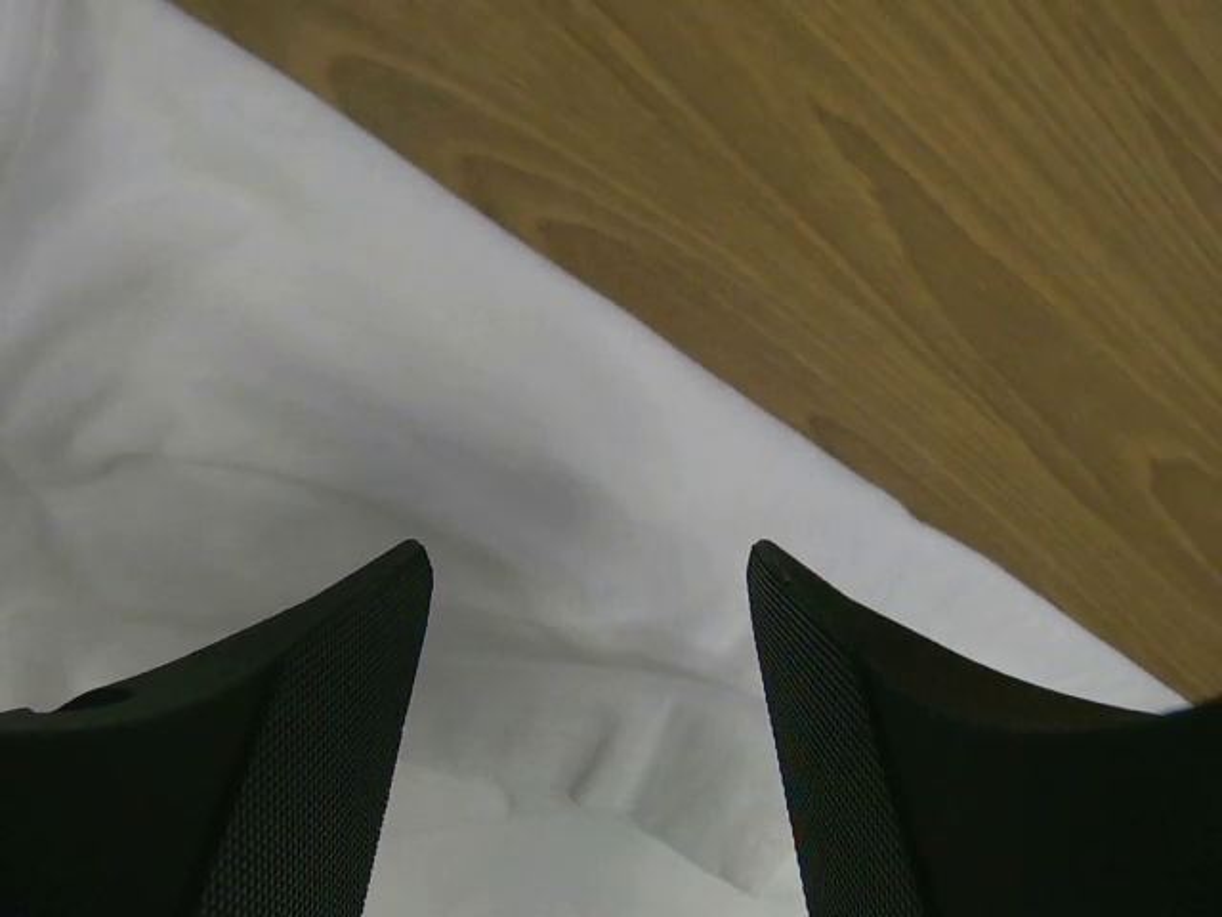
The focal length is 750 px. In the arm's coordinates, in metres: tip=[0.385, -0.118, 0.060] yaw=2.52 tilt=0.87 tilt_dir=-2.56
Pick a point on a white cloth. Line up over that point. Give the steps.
White cloth: at (281, 363)
Where the gripper would land: (536, 535)
Gap right in the image ≈ -0.054 m
Gap up in the image ≈ 0.040 m
Image right, in the arm's axes = (cos(yaw), sin(yaw)) = (cos(2.52), sin(2.52)) = (-0.813, 0.582)
Image up, in the arm's axes = (-sin(yaw), cos(yaw)) = (-0.582, -0.813)
Move = gap right × image right + gap up × image up = -0.054 × (-0.813, 0.582) + 0.040 × (-0.582, -0.813) = (0.021, -0.064) m
New position = tip + move = (0.385, -0.118) + (0.021, -0.064) = (0.406, -0.182) m
Length of the move = √(0.021² + (-0.064)²) = 0.067 m
Lined up already (within 0.02 m)? 0.067 ≥ 0.02, so no
